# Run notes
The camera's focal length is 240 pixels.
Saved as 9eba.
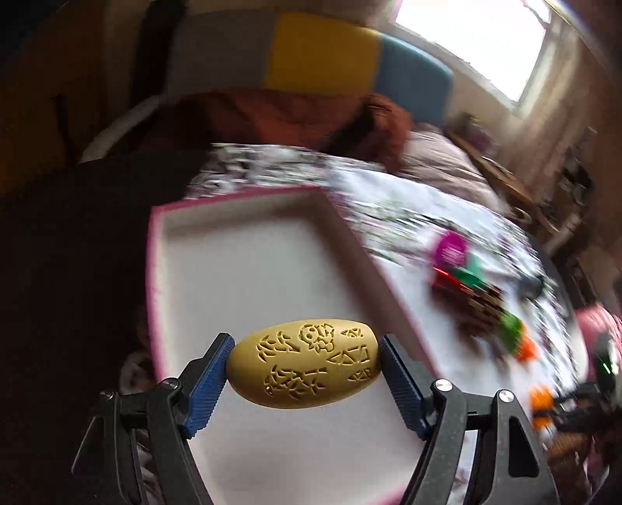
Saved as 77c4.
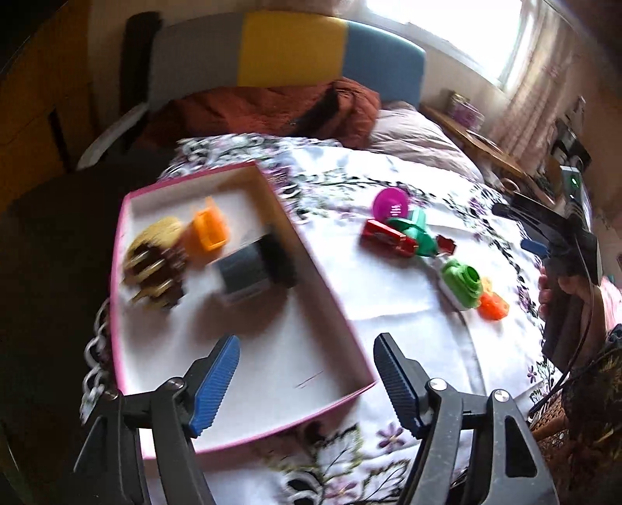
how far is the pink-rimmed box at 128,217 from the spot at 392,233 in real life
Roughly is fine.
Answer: 329 millimetres
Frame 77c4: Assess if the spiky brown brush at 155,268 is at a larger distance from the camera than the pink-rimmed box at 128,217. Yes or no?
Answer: no
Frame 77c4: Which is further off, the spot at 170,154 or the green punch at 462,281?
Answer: the spot at 170,154
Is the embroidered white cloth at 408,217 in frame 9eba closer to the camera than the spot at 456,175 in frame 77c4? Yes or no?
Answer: yes
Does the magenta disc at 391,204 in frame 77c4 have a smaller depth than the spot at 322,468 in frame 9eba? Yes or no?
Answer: no
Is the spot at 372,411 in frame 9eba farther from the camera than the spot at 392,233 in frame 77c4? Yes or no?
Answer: no
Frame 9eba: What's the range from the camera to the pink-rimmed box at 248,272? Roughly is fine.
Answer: 216 millimetres
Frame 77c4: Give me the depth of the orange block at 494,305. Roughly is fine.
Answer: 250 millimetres
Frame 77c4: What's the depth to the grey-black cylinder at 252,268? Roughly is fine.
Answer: 187 millimetres
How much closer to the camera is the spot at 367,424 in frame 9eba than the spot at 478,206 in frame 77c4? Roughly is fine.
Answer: 271 millimetres
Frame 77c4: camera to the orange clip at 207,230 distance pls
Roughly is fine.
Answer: 231 millimetres
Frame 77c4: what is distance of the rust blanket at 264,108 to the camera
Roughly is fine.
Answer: 580 millimetres
